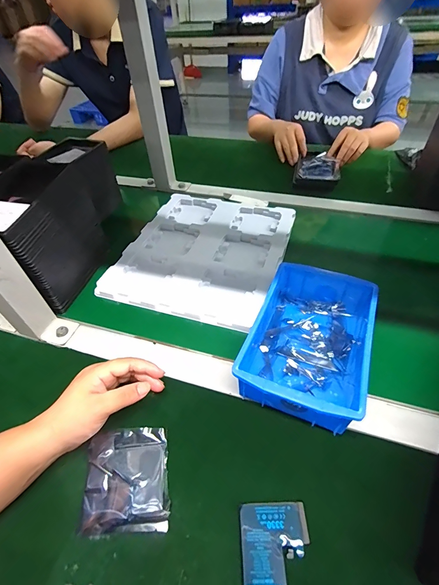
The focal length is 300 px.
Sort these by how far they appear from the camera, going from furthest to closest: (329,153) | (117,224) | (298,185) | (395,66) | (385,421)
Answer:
(395,66), (329,153), (298,185), (117,224), (385,421)

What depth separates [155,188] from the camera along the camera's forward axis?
29.47 inches

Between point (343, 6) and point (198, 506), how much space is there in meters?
1.127

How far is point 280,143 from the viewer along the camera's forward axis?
2.604ft

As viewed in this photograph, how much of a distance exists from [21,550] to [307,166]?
32.00 inches

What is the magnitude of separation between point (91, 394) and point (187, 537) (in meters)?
0.158

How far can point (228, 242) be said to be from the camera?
56.5cm

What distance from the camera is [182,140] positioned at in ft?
2.898

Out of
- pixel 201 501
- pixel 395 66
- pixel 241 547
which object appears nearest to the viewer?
pixel 241 547

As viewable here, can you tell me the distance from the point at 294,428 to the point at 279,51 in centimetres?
104.1

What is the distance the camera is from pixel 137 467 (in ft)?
1.017

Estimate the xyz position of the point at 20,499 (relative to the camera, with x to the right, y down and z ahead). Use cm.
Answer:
(-19.7, 20.5, 29.6)

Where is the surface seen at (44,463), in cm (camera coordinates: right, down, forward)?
(-16.9, 16.6, 28.9)

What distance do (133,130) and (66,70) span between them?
0.325m

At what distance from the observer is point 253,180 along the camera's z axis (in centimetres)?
80.8

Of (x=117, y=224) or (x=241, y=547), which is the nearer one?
(x=241, y=547)

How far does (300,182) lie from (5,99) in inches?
57.01

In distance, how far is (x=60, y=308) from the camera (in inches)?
18.26

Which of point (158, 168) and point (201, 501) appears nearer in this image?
point (201, 501)

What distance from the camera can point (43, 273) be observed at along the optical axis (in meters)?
0.411

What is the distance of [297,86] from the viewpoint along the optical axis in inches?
35.79

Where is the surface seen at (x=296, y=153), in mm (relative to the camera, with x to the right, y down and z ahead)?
(200, -360, 768)

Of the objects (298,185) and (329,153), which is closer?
(298,185)
